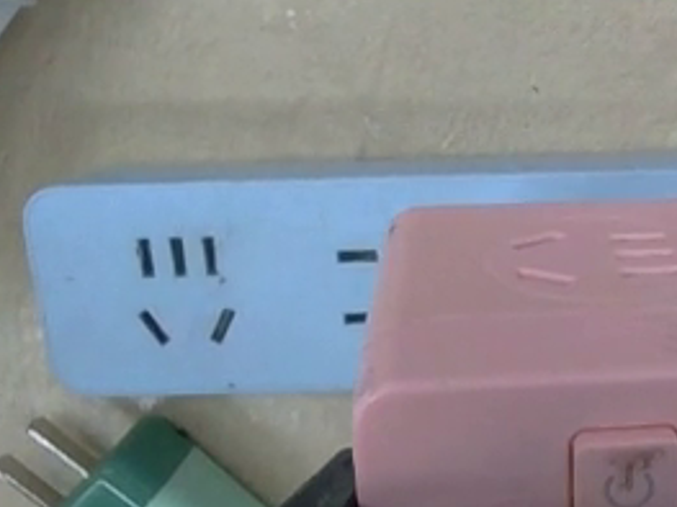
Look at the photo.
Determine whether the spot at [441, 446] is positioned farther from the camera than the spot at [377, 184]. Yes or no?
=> No
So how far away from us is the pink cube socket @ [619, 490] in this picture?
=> Approximately 11.6 cm
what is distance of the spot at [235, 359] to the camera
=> Approximately 23.6 cm
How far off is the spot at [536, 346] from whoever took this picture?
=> Approximately 12.0 cm
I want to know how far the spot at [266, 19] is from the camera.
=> Approximately 24.5 cm
